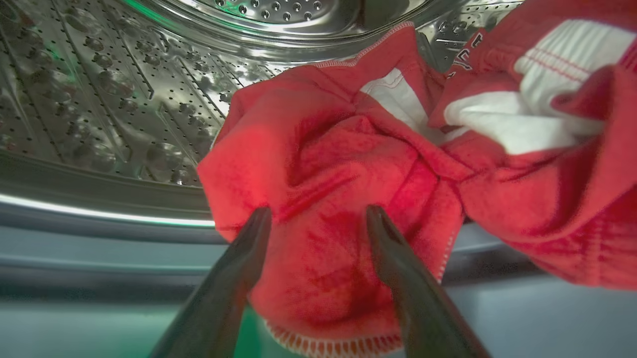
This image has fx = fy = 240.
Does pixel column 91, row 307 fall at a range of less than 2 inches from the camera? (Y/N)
N

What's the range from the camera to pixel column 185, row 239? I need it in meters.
0.120 meters or so.

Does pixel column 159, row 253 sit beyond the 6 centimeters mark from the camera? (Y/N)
Y

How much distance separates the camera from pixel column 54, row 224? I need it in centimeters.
It's about 9.9 centimeters away.

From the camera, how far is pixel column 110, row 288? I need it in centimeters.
9.8 centimeters or so.

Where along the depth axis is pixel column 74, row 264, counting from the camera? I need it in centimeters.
Maybe 9.7 centimeters.

